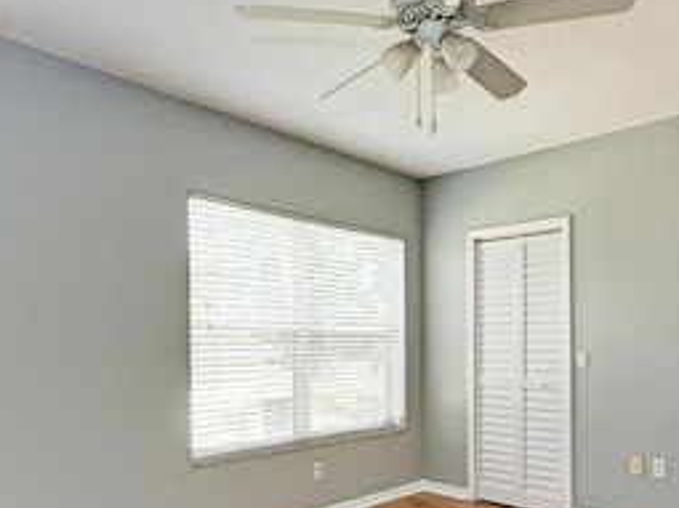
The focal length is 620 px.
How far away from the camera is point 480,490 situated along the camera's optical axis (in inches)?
175

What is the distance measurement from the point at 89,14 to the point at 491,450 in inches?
144

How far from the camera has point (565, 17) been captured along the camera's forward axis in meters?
1.93

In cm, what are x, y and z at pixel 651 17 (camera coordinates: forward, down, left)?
(260, -96, -131)

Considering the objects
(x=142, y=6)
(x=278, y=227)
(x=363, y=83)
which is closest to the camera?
(x=142, y=6)

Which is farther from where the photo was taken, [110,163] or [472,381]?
[472,381]

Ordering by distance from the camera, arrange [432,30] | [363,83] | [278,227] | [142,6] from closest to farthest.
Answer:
[432,30], [142,6], [363,83], [278,227]

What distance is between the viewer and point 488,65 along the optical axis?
7.69 feet

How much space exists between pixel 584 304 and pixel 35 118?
333 centimetres

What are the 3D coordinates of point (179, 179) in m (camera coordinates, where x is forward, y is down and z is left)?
(3.68, -0.38, 0.86)

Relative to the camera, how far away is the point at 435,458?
4774 millimetres

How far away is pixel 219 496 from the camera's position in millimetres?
3576

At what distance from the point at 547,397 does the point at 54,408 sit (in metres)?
3.07

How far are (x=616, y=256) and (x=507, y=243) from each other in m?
0.87

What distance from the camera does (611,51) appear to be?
9.56 ft

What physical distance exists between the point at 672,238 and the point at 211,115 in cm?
285

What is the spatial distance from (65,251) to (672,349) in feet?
11.2

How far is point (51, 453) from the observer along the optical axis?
3.01 metres

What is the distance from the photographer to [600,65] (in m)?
3.05

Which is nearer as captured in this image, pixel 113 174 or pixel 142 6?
pixel 142 6

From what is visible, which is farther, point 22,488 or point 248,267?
point 248,267

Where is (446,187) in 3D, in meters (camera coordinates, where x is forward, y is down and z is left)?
(5.01, -0.49, -0.89)

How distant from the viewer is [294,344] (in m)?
4.14
